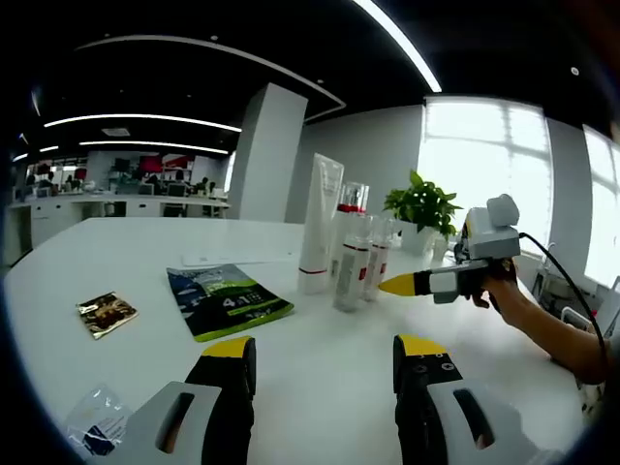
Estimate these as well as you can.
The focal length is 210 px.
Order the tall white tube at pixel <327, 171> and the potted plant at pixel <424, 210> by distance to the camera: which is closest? the tall white tube
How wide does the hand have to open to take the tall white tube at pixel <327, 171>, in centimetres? about 3.6 cm
